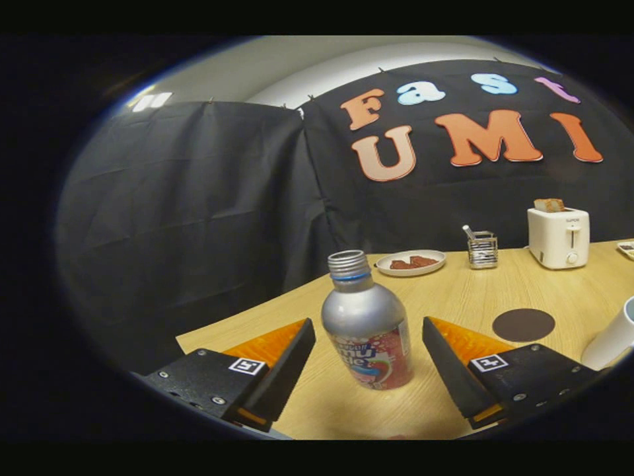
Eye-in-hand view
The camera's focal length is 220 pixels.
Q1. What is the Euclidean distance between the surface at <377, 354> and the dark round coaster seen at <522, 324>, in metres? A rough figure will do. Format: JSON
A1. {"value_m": 0.21}

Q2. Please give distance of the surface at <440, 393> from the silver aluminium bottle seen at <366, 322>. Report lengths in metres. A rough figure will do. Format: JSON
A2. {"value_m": 0.12}

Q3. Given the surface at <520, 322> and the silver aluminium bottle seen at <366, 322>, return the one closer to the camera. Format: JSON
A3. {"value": "silver aluminium bottle seen at <366, 322>"}

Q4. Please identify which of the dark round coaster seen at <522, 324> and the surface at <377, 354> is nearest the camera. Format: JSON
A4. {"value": "surface at <377, 354>"}

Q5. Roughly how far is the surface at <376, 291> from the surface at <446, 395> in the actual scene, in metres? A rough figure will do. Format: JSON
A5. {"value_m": 0.14}

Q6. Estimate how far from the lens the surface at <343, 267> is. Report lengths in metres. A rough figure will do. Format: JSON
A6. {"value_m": 0.14}

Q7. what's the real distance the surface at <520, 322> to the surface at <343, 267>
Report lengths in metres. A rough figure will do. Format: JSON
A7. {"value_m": 0.26}

